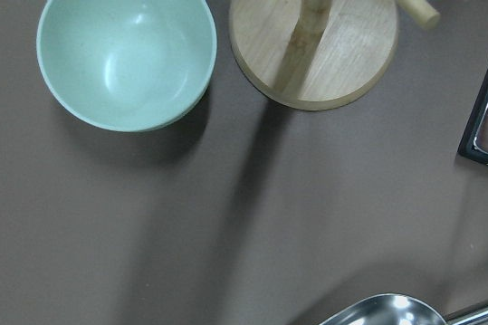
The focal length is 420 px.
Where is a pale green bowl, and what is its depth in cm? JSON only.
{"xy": [126, 63], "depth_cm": 36.0}
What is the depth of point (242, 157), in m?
0.37
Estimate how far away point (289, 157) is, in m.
0.37
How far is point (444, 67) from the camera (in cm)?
37.8
